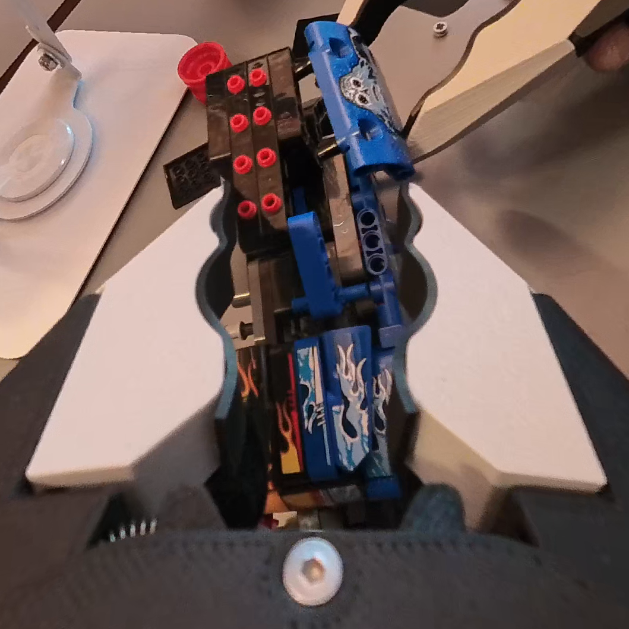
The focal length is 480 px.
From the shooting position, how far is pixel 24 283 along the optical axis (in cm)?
27.5

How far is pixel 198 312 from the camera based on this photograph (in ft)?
0.291

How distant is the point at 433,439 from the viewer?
71 millimetres

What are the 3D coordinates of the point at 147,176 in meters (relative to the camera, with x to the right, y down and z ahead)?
(-0.100, -0.085, 0.276)

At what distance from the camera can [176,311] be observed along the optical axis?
0.089 m

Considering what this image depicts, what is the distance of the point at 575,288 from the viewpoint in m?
0.187

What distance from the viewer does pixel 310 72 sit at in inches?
5.94

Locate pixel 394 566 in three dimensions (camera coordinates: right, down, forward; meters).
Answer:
(0.008, 0.025, 0.054)

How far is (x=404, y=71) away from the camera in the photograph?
24.0 cm

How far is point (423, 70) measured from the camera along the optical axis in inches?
9.27

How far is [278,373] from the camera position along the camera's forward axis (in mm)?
145
